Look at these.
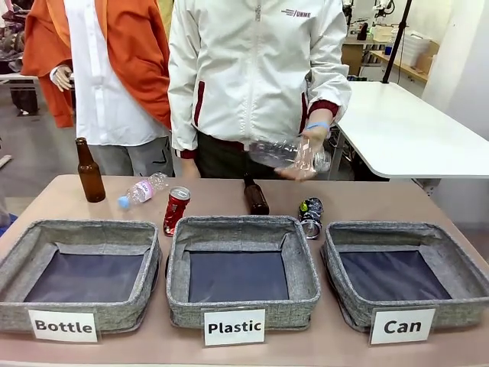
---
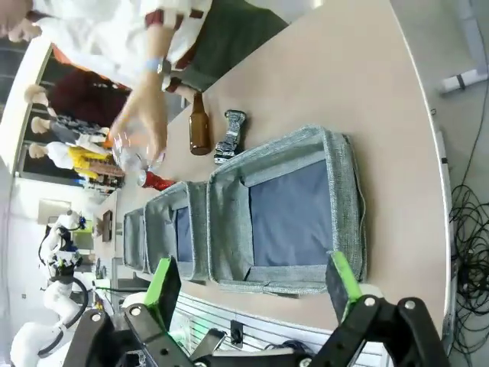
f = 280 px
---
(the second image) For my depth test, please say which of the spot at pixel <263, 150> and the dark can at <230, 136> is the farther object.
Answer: the dark can at <230, 136>
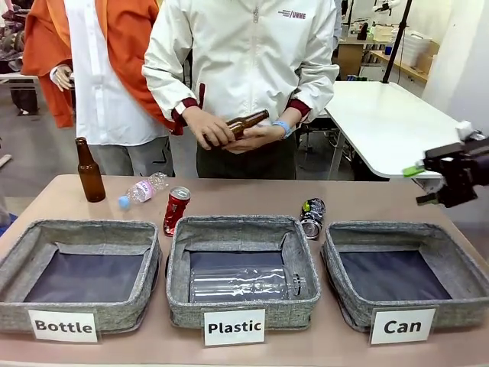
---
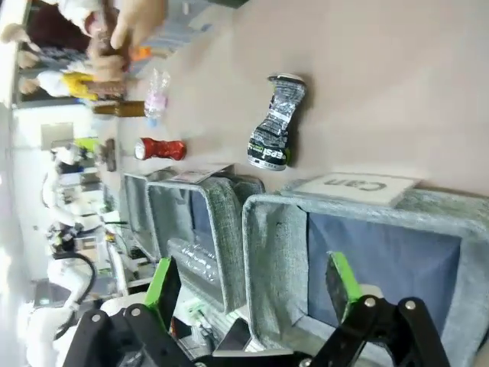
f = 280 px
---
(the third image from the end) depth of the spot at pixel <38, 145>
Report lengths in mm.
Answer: 2662 mm
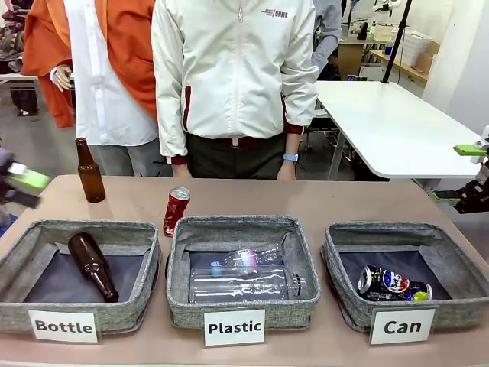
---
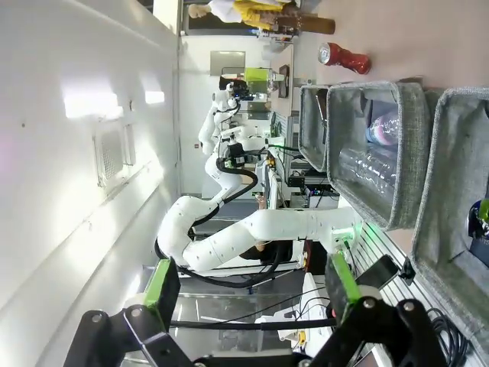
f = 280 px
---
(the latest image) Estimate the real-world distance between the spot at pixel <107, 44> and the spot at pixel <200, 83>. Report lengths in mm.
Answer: 2985 mm
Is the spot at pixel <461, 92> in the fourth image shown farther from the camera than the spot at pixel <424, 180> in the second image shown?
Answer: no
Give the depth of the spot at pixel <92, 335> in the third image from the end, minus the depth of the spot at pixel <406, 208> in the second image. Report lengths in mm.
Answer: -234 mm
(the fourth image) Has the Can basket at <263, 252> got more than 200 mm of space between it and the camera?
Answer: yes
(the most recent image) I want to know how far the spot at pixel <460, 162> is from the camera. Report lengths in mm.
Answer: 270 mm
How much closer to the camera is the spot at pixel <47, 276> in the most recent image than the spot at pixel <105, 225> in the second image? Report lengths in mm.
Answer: 806 mm
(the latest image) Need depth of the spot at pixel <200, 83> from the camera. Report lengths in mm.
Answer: 5510 mm
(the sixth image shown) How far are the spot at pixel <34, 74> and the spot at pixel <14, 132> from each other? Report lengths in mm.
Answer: 500 mm
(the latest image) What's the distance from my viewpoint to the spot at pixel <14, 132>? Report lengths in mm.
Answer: 1381 mm
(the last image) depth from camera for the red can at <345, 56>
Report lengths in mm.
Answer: 536 mm
